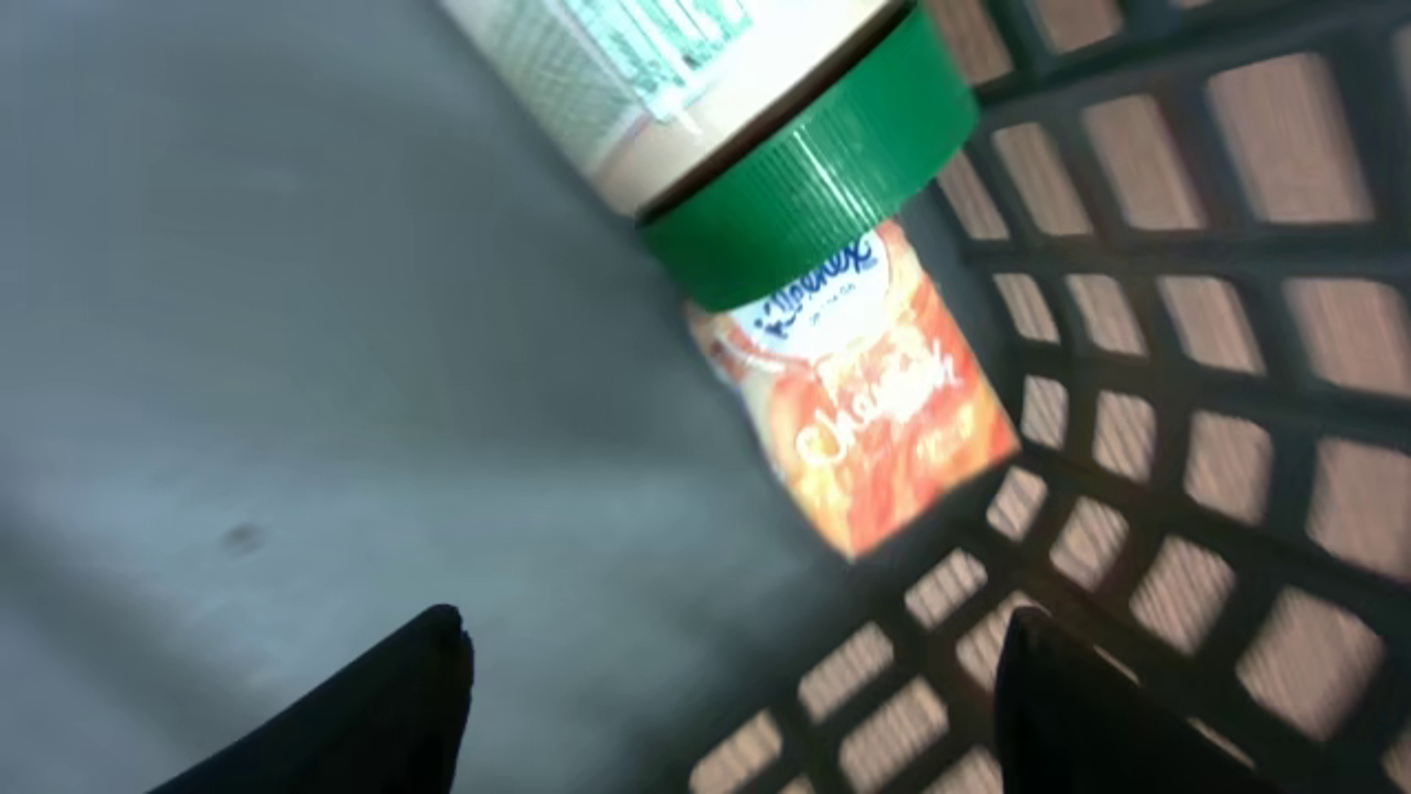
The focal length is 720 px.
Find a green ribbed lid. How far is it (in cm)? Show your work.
Position in the image: (834, 173)
Opposite edges: (685, 289), (955, 68)
Apparent size = √((955 - 685)² + (289 - 68)²) = 349 px
True size ≈ 5.9 cm
Depth = focal length × true size / apparent size = 720 × 5.9 / 349 = 12.2 cm
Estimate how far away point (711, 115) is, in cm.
11.0
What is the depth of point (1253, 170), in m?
0.103
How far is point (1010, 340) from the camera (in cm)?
18.0
